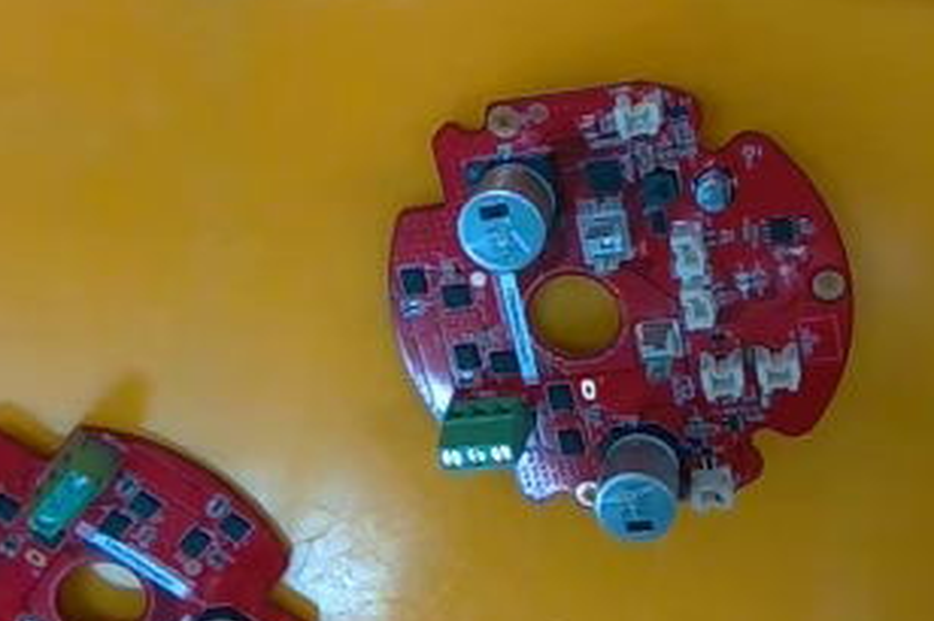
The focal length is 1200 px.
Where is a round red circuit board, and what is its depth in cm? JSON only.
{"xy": [732, 295], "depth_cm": 23.0}
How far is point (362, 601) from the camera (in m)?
0.27
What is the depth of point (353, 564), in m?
0.27
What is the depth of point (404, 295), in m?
0.24
